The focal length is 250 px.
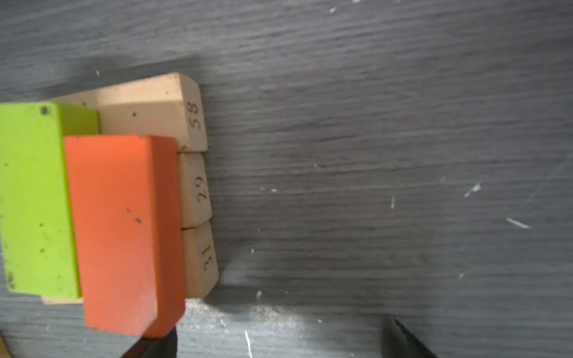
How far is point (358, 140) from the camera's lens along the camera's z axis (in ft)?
0.295

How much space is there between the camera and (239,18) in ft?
0.299

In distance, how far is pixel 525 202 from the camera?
8.4 cm

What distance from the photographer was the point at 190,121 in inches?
3.42

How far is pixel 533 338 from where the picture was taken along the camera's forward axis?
88 millimetres

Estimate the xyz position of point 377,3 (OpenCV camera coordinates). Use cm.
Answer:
(3.0, -5.3, 8.4)

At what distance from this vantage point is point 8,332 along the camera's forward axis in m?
0.129

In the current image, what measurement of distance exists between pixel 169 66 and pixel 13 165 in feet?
0.197

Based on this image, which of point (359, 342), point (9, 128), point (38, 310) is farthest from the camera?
point (38, 310)

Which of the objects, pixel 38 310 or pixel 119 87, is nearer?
pixel 119 87

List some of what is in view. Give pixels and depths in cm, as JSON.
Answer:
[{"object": "orange plank", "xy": [122, 229], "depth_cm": 7.5}]

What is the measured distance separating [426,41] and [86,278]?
0.429ft

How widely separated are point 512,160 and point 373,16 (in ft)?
0.207

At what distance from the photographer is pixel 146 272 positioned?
74 mm

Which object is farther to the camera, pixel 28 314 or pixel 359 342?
pixel 28 314

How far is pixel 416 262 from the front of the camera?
9.2cm

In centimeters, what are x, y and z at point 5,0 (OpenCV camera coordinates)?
(-11.9, -7.1, 10.5)
